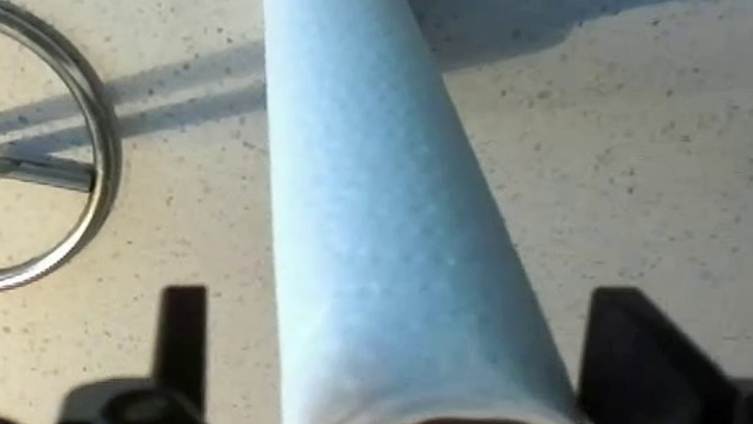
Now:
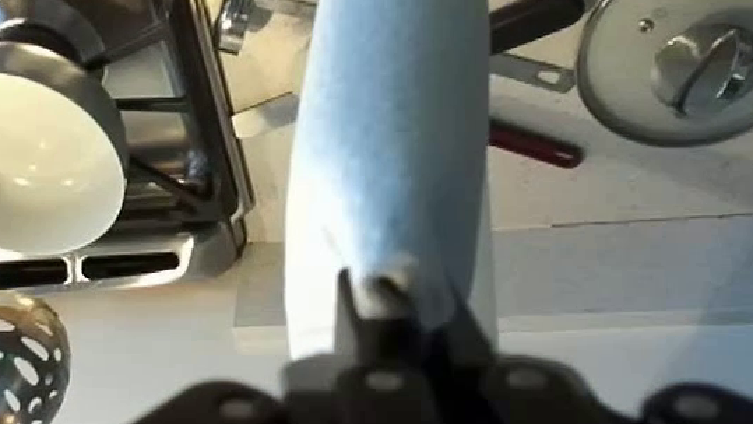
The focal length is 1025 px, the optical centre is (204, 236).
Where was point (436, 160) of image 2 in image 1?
moved
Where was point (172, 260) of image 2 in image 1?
out of view
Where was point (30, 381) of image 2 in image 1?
out of view
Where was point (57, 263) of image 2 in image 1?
out of view
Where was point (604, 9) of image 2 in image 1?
out of view
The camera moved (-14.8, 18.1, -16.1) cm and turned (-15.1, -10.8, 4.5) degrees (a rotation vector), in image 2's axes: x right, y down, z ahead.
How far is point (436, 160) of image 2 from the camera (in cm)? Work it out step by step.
In image 1: it moved, so can't triangulate
Depth ≈ 17.0 cm
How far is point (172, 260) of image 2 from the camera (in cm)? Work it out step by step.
In image 1: out of view, so can't triangulate
Depth ≈ 89.6 cm
